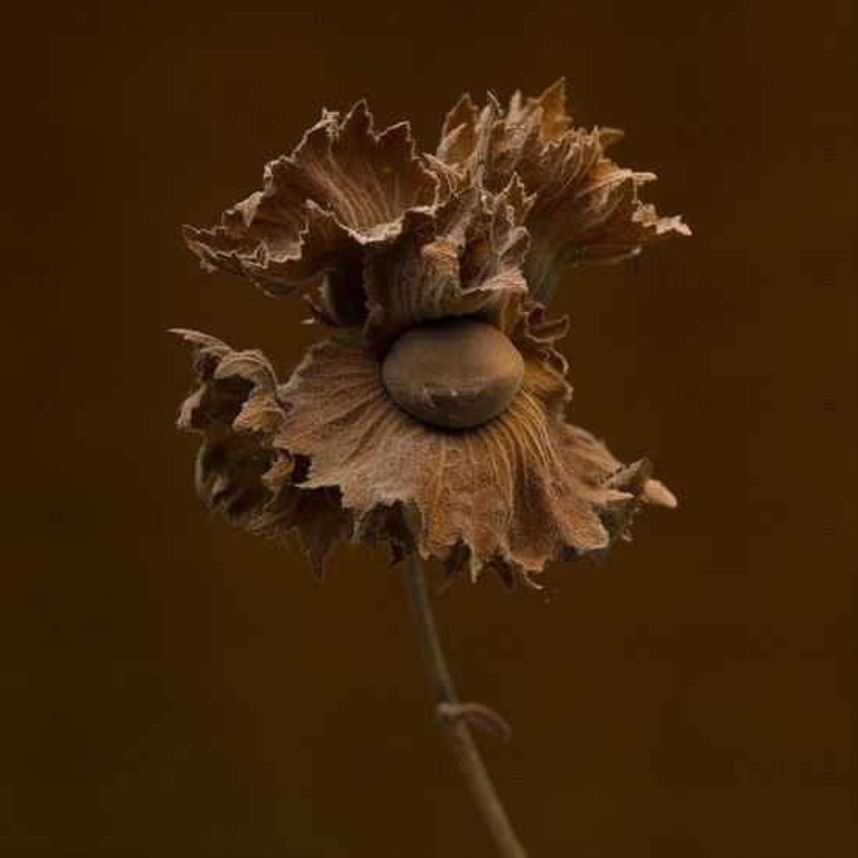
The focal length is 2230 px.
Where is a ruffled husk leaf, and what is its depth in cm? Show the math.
Position in the image: (404, 464)
Opposite edges: (180, 421), (671, 501)
Size in pixels = √((671 − 180)² + (501 − 421)²) = 497 px
Actual size ≈ 5.5 cm
Distance from the camera = focal length × actual size ÷ size in pixels = 2230 × 5.5 ÷ 497 = 24.7 cm
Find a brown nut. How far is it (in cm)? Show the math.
Position in the image: (453, 372)
Opposite edges: (382, 372), (523, 372)
Size in pixels = 523 − 382 = 141 px
Actual size ≈ 1.5 cm
Distance from the camera = focal length × actual size ÷ size in pixels = 2230 × 1.5 ÷ 141 = 23.7 cm
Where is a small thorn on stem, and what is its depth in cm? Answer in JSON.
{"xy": [475, 718], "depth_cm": 28.1}
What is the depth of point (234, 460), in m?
0.259
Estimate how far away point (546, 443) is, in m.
0.249
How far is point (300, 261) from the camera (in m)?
0.241
